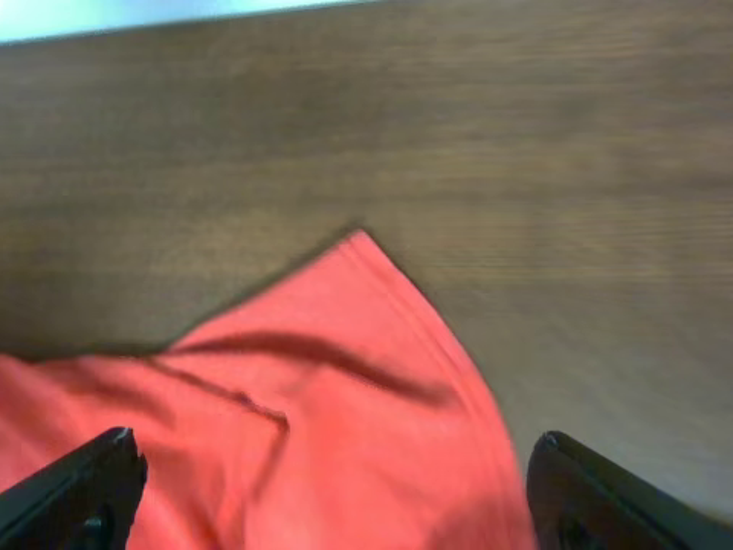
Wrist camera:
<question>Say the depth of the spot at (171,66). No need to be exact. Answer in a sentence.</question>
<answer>I'd say 0.28 m.</answer>
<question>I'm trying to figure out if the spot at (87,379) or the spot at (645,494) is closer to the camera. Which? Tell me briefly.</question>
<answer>The spot at (645,494).</answer>
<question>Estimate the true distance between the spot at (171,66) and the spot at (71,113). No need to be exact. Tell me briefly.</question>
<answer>About 0.07 m.</answer>
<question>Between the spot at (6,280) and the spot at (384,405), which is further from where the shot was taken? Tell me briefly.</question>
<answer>The spot at (6,280), I'd say.</answer>
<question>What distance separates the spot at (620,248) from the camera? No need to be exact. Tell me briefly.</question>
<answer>Looks like 0.22 m.</answer>
